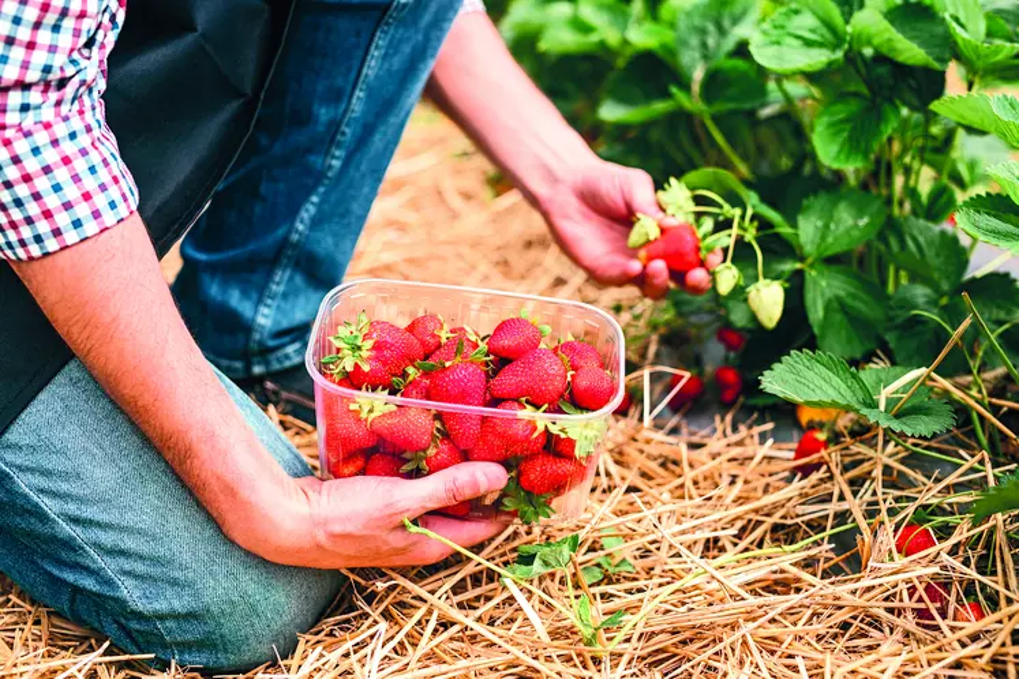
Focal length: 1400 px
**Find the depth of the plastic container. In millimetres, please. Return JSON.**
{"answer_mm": 782}

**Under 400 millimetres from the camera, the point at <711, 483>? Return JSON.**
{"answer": false}

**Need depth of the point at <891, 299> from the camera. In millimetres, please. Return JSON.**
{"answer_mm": 860}

